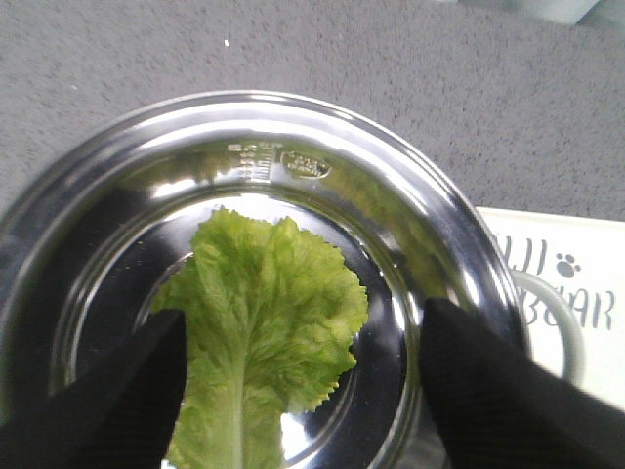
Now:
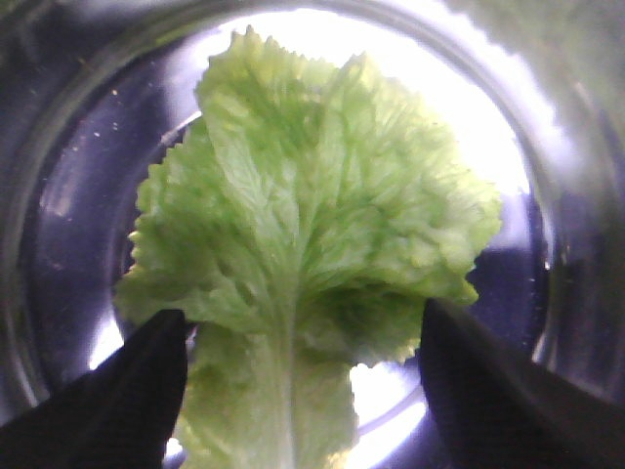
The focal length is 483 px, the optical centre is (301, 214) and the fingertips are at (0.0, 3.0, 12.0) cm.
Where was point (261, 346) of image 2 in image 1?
[223, 395]
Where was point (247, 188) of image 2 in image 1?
[217, 296]
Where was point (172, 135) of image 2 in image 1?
[173, 267]
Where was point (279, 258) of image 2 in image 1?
[235, 338]
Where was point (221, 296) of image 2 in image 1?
[199, 362]
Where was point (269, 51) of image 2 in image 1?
[233, 218]
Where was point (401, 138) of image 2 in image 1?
[310, 266]
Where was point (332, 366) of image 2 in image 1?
[269, 411]
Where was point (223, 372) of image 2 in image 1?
[199, 412]
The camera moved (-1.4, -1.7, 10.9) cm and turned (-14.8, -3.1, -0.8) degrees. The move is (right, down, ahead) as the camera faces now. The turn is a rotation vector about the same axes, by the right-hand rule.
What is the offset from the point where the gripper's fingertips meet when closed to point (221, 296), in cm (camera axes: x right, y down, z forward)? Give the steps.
Same point in image 1: (199, 362)
Lens distortion: small
Without the rotation = (199, 362) rotated by (14.8, 3.1, 0.8) degrees = (229, 231)
Disparity in y = 231 - 296 = -65 px
Pixels from centre = 231 - 214 = 17 px
Depth = (focal length * move down - pixels from centre * move ahead) / disparity = (483 * (-1.7) - 17 * 10.9) / (-65) = (-821.1 - 185.3) / (-65) = -1006.4 / (-65) = 15.5 cm
Right of the camera = (x - centre x) * depth / focal length = (221 - 301) * 15.5 / 483 = -2.6 cm
Down from the camera = (y - centre y) * depth / focal length = (296 - 214) * 15.5 / 483 = 2.6 cm
From the fingertips = (right, down, depth) - fingertips = (-2.6, 2.6, 15.5) - (0.0, 3.0, 12.0) = (-2.6, -0.4, 3.5) cm
Between the fingers? no
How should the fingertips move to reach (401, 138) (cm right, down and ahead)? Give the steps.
Same point in image 1: (310, 266)
Lens distortion: small
Without the rotation = (310, 266) rotated by (14.8, 3.1, 0.8) degrees = (337, 141)
Disparity in x = 337 - 401 = -64 px
Pixels from centre = 337 - 301 = 36 px
Depth = (focal length * move right - pixels from centre * move ahead) / disparity = (483 * (-1.4) - 36 * 10.9) / (-64) = (-676.2 - 392.4) / (-64) = -1068.6 / (-64) = 16.7 cm
Right of the camera = (x - centre x) * depth / focal length = (401 - 301) * 16.7 / 483 = 3.5 cm
Down from the camera = (y - centre y) * depth / focal length = (138 - 214) * 16.7 / 483 = -2.6 cm
From the fingertips = (right, down, depth) - fingertips = (3.5, -2.6, 16.7) - (0.0, 3.0, 12.0) = (3.5, -5.6, 4.7) cm
Between the fingers? no
